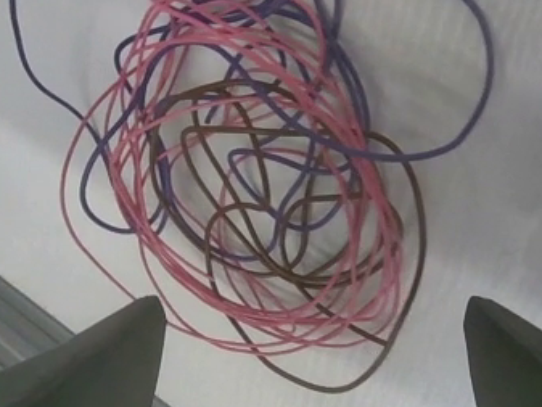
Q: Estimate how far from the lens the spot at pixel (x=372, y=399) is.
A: Approximately 0.208 metres.
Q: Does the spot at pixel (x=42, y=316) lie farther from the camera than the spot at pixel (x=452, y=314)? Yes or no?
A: Yes.
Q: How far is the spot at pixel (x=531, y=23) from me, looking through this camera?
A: Approximately 0.156 metres.
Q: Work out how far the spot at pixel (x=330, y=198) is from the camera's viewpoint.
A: Approximately 0.200 metres.
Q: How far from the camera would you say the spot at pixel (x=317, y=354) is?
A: Approximately 0.217 metres.
